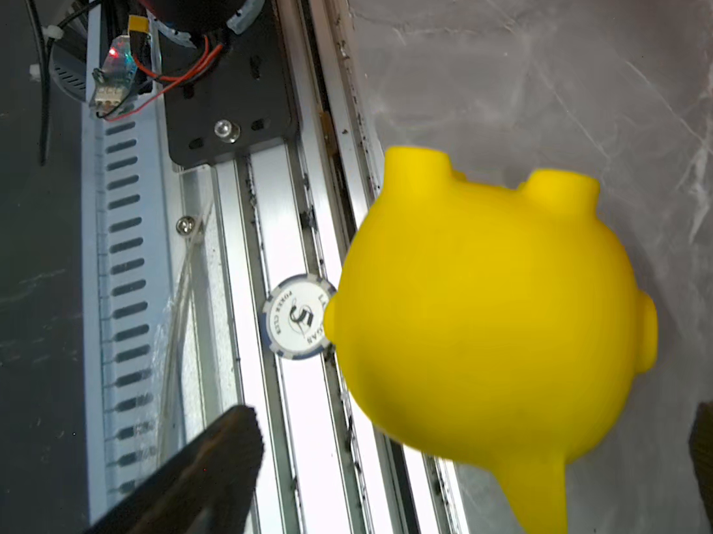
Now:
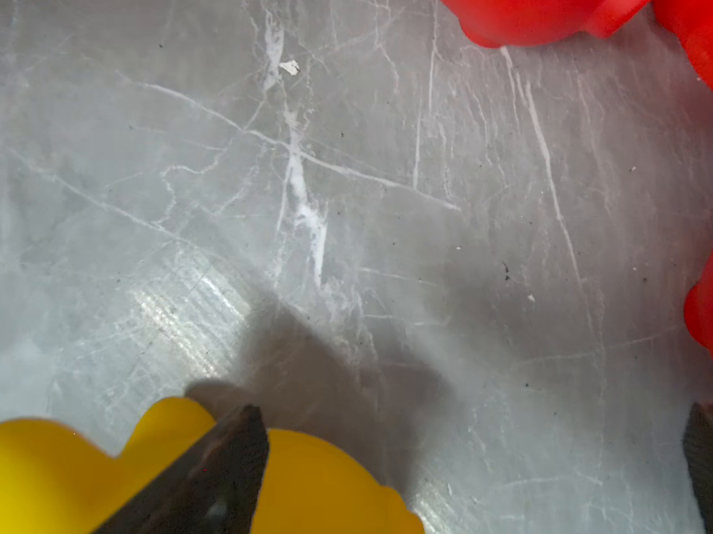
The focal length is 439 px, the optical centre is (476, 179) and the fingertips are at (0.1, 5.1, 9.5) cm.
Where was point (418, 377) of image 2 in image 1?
out of view
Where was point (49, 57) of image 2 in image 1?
[574, 19]
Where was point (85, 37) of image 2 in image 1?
[598, 17]
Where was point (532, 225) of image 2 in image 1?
out of view
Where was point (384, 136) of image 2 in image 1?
out of view
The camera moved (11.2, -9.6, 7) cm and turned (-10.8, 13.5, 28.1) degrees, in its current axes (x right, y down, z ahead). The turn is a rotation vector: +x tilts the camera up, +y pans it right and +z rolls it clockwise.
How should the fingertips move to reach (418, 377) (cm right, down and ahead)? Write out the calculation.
In image 1: out of view, so can't triangulate
Depth ≈ 17.6 cm
Right of the camera ≈ -2.3 cm
Down from the camera ≈ 7.4 cm
Offset = (right, down, depth) - fingertips = (-2.3, 7.4, 17.6) - (0.1, 5.1, 9.5) = (-2.4, 2.3, 8.1) cm
Between the fingers? no
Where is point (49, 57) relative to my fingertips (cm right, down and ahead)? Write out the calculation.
In image 1: (574, 19)
Lens distortion: small
With the camera's turn undone = (574, 19) rotated by (10.8, -13.5, -28.1) degrees = (361, -84)
Disparity in x = 361 - 49 = 312 px
Pixels from centre = 361 - 476 = -115 px
Depth = (focal length · move right - pixels from centre · move ahead) / disparity = (439 · 11.2 - (-115) · 7) / 312 = (4916.8 - (-805)) / 312 = 5721.8 / 312 = 18.3 cm
Right of the camera ≈ -17.8 cm
Down from the camera ≈ -4.7 cm
Offset = (right, down, depth) - fingertips = (-17.8, -4.7, 18.3) - (0.1, 5.1, 9.5) = (-17.9, -9.8, 8.8) cm
Between the fingers? no
